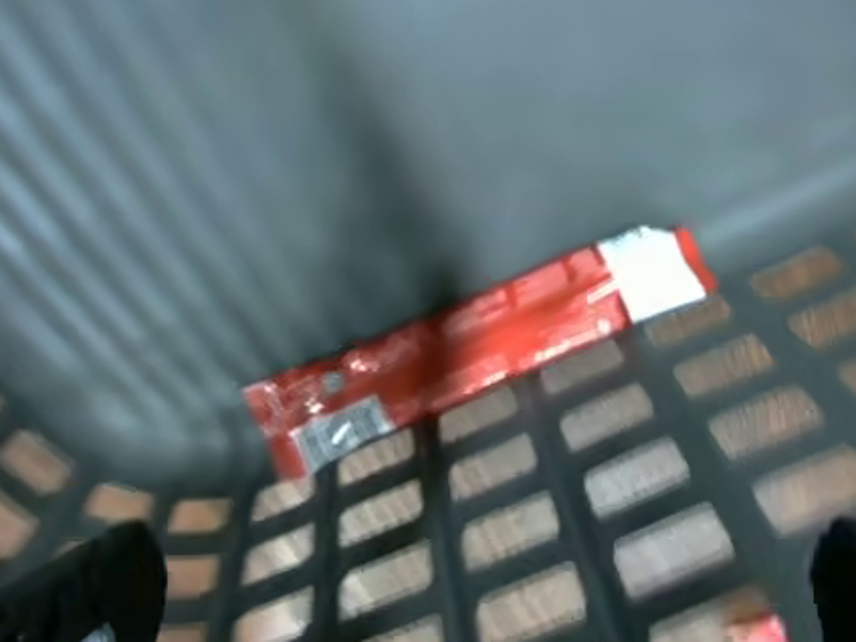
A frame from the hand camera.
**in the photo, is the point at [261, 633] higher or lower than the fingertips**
lower

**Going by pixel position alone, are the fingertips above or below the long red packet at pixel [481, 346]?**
below

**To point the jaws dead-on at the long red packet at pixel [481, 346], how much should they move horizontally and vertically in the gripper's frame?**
0.003 m left and 0.025 m down

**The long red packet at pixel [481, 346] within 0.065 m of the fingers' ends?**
no

